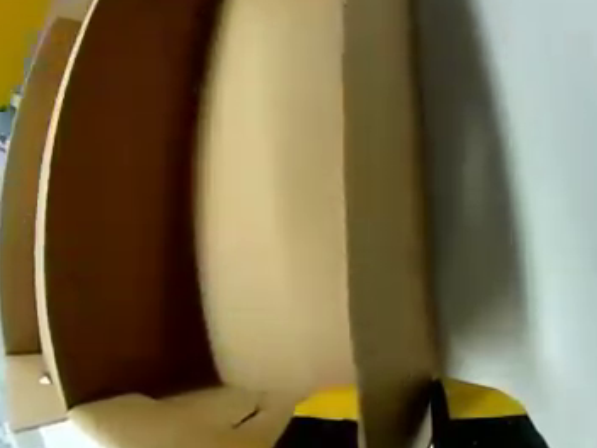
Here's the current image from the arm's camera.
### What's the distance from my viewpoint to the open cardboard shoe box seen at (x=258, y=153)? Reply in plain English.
The open cardboard shoe box seen at (x=258, y=153) sits about 7.3 inches away.

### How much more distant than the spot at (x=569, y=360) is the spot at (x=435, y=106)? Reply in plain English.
1.5 inches behind.

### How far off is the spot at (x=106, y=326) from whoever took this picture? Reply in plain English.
6.9 inches, roughly.

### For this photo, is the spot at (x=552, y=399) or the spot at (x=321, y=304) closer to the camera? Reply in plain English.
The spot at (x=552, y=399), by the look of it.

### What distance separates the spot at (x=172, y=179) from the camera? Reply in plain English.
8.6 inches or so.

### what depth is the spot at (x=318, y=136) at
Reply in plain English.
6.6 inches or so.

